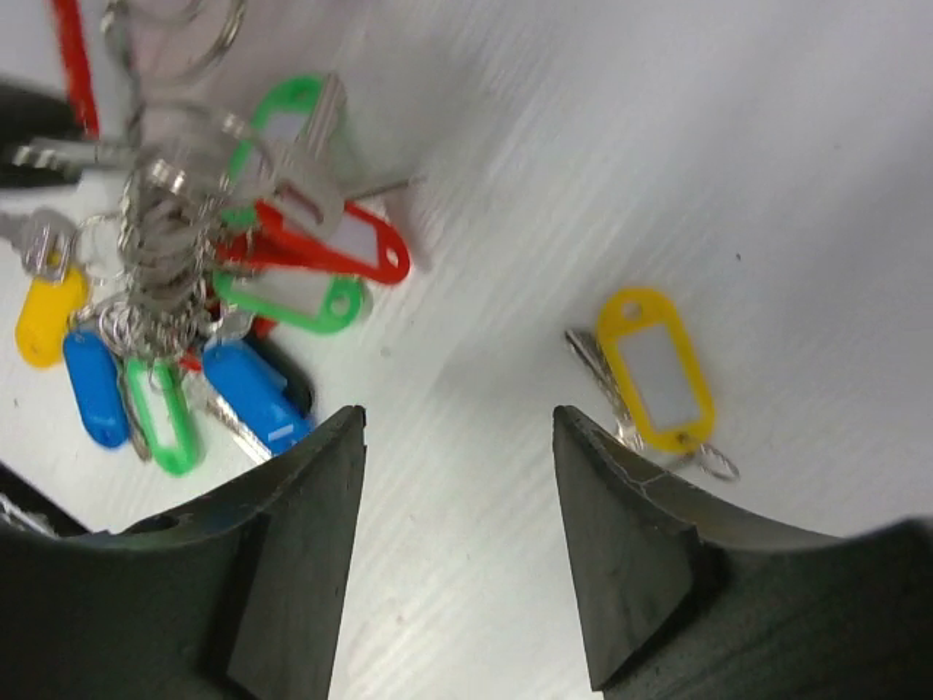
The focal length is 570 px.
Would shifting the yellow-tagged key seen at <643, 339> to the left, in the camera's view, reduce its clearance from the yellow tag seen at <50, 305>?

yes

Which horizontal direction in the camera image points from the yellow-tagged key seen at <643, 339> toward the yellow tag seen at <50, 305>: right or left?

left

